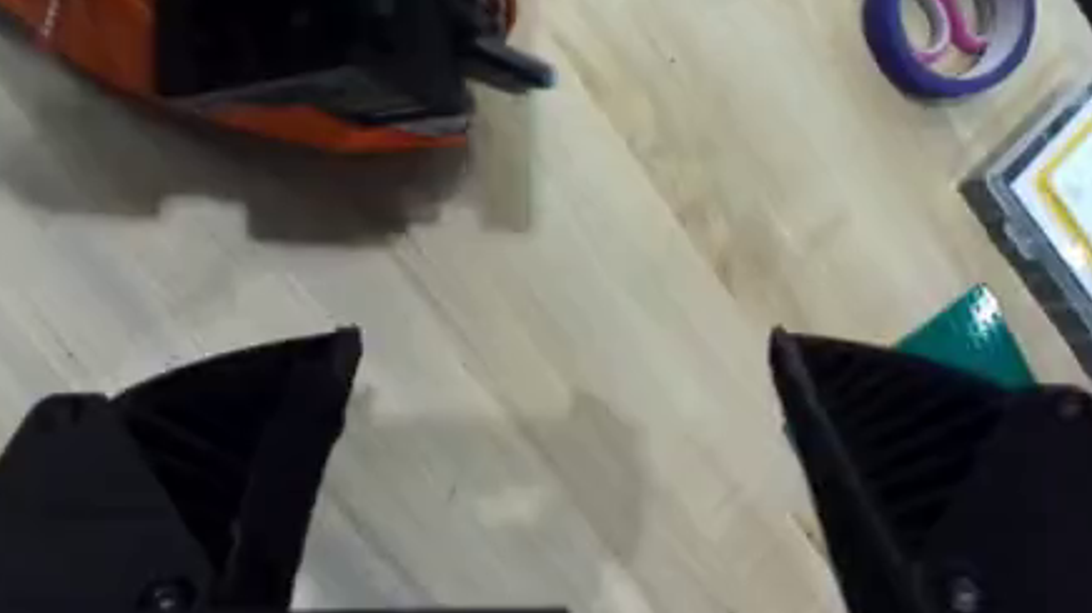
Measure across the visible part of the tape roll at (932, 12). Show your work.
Real size ≈ 10.4 cm
Edge pixels: (865, 12), (1035, 12)
Size in pixels = 1035 − 865 = 170 px
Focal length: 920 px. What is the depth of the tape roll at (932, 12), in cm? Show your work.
Depth = focal length × real size / size in pixels = 920 × 10.4 / 170 = 56.3 cm
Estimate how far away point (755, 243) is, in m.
0.509
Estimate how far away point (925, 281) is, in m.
0.541
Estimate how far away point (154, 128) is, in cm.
42.2
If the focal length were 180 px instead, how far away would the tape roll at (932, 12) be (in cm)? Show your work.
Depth = focal length × real size / size in pixels = 180 × 10.4 / 170 = 11.0 cm
